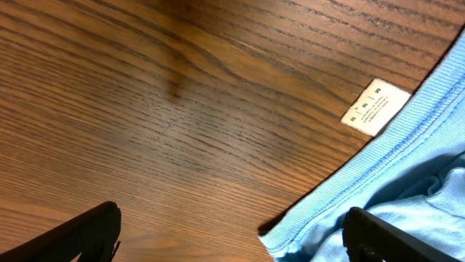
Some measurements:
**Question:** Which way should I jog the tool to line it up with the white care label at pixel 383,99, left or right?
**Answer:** right

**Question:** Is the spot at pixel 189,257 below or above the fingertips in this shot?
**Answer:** below

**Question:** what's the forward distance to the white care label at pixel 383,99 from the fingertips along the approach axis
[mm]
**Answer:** 40

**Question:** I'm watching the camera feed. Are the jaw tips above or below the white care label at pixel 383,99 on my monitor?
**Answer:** below

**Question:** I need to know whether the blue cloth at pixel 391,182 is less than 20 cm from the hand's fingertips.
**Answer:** yes

